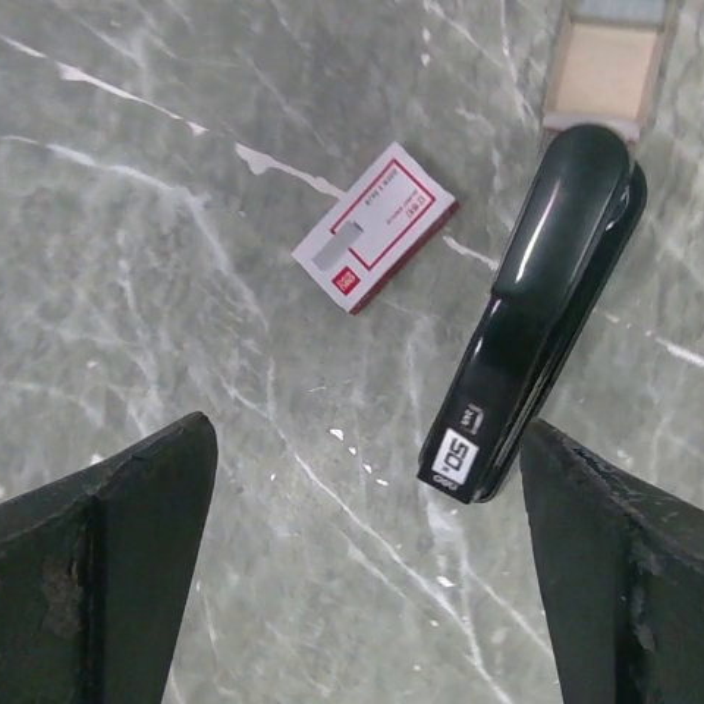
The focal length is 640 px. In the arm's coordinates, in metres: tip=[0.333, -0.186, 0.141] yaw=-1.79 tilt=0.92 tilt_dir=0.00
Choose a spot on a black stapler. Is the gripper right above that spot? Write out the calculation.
Black stapler: at (583, 211)
Spot straight below the gripper: (444, 405)
Offset right in the image ~ 0.049 m
Offset up in the image ~ 0.065 m
Image right, in the arm's axes = (cos(yaw), sin(yaw)) = (cos(-1.79), sin(-1.79)) = (-0.217, -0.976)
Image up, in the arm's axes = (-sin(yaw), cos(yaw)) = (0.976, -0.217)
Move = offset right * image right + offset up * image up = 0.049 * (-0.217, -0.976) + 0.065 * (0.976, -0.217) = (0.053, -0.062) m
Goal = tip + move = (0.333, -0.186) + (0.053, -0.062) = (0.386, -0.248) m
Length of the move = sqrt(0.053**2 + (-0.062)**2) = 0.082 m
Lined up (within 0.02 m)? 0.082 >= 0.02, so no
